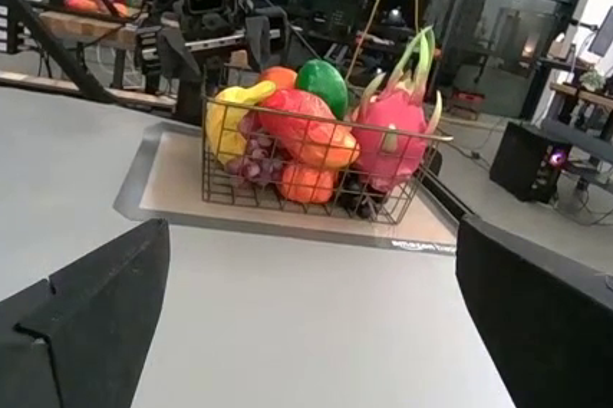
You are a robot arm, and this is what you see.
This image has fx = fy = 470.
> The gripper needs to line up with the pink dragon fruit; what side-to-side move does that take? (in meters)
0.110 m right
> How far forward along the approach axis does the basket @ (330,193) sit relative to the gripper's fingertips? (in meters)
About 0.398 m
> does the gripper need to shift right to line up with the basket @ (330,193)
Yes
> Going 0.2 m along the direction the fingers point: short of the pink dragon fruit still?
Yes
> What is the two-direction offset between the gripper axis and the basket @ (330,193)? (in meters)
0.048 m right, 0.169 m down
